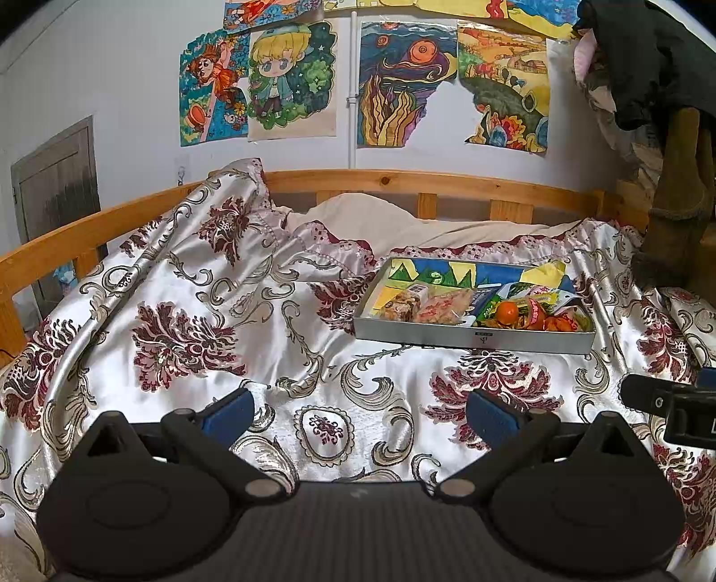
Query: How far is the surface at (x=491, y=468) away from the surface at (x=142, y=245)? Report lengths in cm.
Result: About 56.3 centimeters.
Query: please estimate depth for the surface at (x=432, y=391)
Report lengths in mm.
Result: Roughly 363 millimeters.
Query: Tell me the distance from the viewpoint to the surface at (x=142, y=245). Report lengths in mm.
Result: That's 448 millimeters.
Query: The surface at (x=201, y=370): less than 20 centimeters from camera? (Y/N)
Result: N
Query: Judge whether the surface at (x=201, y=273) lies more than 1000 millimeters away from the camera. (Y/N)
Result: N
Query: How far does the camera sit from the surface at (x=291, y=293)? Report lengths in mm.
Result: That's 484 millimeters.
